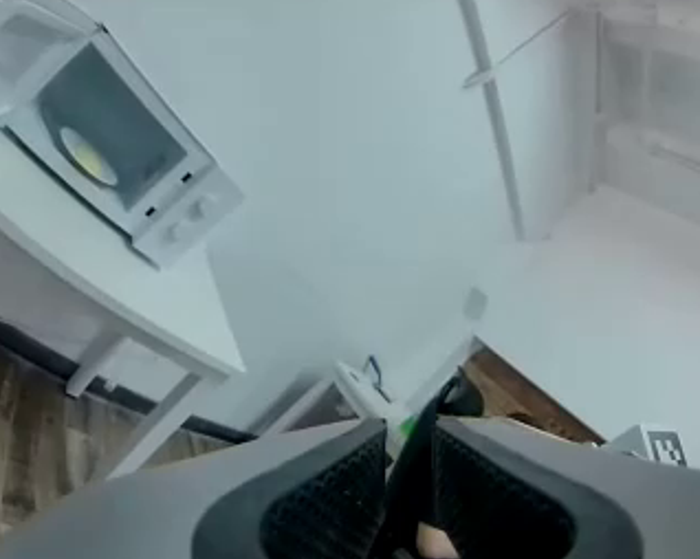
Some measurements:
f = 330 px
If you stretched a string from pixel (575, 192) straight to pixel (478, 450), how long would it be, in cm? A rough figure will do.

Somewhere around 282 cm.

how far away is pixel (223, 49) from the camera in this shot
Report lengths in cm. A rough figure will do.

I'd estimate 87 cm.

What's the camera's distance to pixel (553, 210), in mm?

Somewhere near 2146 mm.

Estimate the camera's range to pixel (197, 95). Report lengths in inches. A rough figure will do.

Its depth is about 36 in.

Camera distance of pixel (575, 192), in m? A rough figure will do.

Around 2.19 m.

